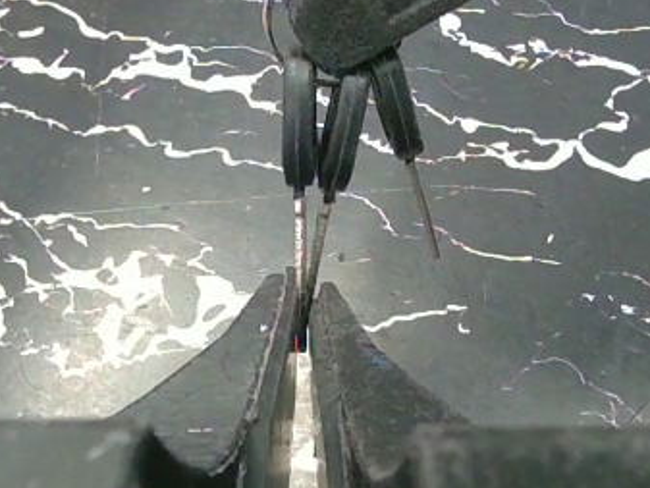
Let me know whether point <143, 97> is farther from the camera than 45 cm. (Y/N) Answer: N.
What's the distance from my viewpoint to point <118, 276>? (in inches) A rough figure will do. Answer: The depth is 11 in.
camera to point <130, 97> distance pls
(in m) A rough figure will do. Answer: Roughly 0.32 m from the viewpoint.
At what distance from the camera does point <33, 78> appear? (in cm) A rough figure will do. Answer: Estimated at 32 cm.
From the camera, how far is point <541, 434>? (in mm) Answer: 34 mm, roughly.
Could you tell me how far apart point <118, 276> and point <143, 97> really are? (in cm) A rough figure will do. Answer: About 8 cm.
